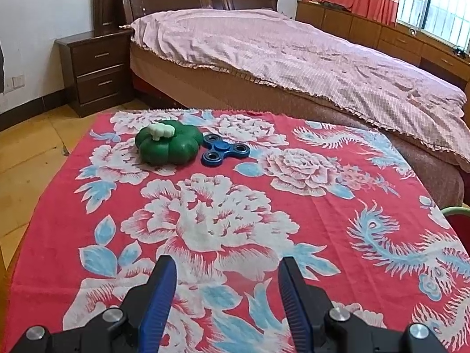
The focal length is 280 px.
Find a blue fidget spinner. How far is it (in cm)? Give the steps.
Pixel: (220, 149)
Edge pixels: (208, 149), (249, 155)
Apparent span = √((249 − 208)² + (155 − 149)²) = 41 px
True span ≈ 5.8 cm
Distance = focal length × true span ÷ apparent span = 280 × 5.8 ÷ 41 = 39.6 cm
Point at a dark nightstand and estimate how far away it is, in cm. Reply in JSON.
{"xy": [94, 62], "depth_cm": 140.6}
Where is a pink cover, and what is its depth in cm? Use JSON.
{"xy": [262, 58], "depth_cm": 108.0}
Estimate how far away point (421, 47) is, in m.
2.130
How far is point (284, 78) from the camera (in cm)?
98.0
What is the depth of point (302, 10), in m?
2.900
